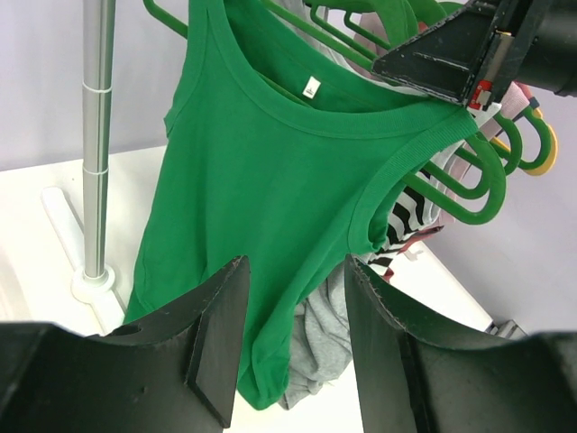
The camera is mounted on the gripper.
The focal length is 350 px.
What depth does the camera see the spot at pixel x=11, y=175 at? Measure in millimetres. 588 millimetres
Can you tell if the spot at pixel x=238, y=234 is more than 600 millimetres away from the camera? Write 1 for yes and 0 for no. 0
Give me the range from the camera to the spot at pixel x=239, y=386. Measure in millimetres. 489 millimetres
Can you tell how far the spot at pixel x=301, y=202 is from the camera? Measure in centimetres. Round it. 36 centimetres
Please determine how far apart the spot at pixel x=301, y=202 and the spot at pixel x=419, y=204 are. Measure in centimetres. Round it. 22 centimetres
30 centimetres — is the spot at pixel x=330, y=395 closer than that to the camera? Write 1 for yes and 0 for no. 0
